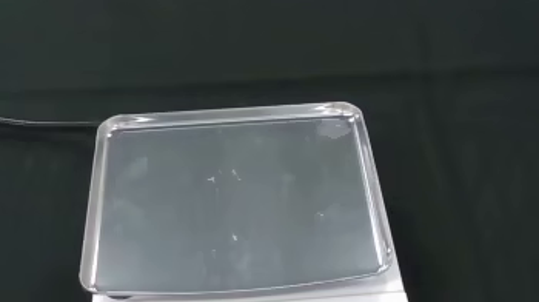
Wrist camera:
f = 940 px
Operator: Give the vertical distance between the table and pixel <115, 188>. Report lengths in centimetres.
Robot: 7.2
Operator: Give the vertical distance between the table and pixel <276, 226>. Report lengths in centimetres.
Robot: 7.1
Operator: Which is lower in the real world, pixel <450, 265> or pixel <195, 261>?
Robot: pixel <450, 265>
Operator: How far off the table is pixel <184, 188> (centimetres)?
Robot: 7.1
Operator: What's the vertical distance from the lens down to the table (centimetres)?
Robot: 50.1
